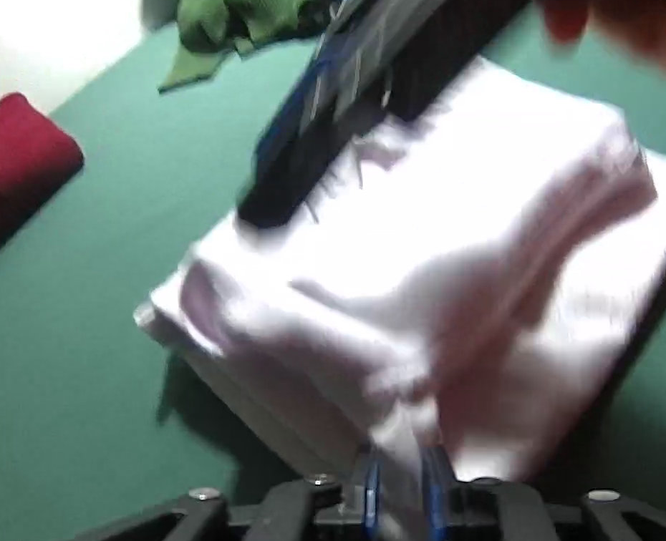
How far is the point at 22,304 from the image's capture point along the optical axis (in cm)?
37.0

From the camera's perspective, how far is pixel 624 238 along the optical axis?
0.748 ft

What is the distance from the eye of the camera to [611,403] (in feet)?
0.644

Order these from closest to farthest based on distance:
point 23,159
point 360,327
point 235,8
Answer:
point 360,327 → point 23,159 → point 235,8

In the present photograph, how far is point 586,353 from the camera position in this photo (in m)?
0.203

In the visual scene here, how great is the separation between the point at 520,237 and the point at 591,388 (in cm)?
7.0

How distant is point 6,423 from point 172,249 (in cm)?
16.5

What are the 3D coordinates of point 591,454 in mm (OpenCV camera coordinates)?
(102, 72, 185)

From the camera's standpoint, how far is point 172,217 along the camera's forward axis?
0.369 m

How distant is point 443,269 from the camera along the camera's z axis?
0.194m

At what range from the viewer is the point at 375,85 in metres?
0.105

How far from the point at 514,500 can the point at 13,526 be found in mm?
292

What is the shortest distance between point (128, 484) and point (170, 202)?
0.694 feet

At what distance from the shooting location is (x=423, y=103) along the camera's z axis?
103mm

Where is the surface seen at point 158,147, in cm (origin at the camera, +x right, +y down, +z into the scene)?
(-15.5, -11.0, 44.7)

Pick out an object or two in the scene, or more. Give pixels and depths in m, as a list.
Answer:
- green table covering (48, 368): 0.314 m

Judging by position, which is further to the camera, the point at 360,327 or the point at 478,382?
the point at 478,382

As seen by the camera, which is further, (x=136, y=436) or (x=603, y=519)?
(x=136, y=436)
